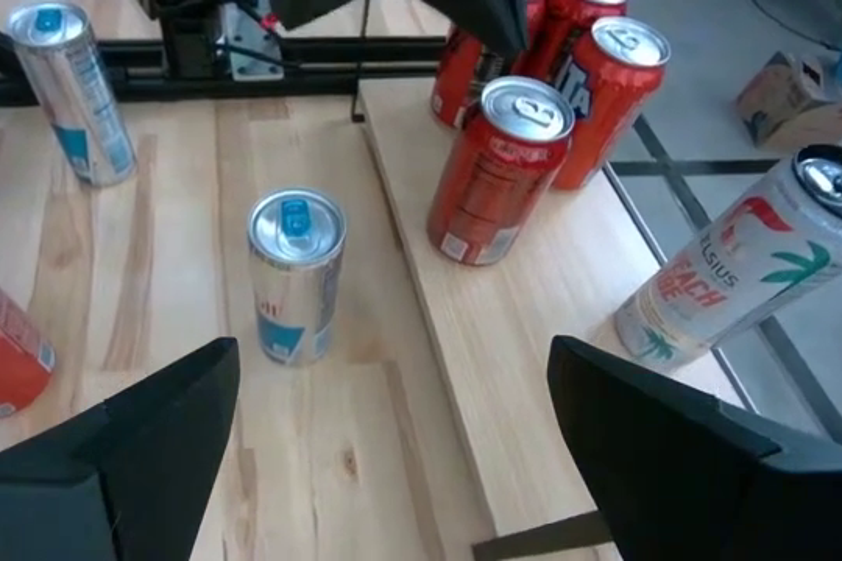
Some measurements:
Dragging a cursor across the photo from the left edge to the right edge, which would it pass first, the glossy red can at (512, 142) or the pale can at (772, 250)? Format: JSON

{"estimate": "the glossy red can"}

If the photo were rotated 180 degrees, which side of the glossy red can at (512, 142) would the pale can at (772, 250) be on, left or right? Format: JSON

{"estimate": "left"}

